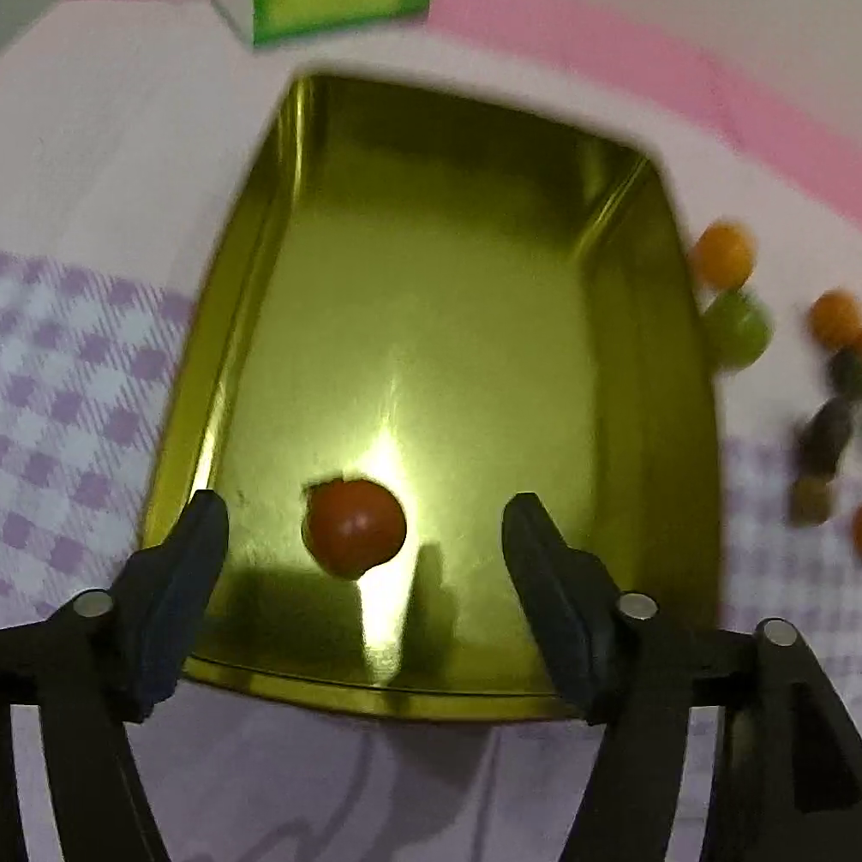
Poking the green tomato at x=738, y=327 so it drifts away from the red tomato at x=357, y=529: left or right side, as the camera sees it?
left
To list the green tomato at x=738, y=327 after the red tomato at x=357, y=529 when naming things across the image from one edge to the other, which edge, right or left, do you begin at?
left
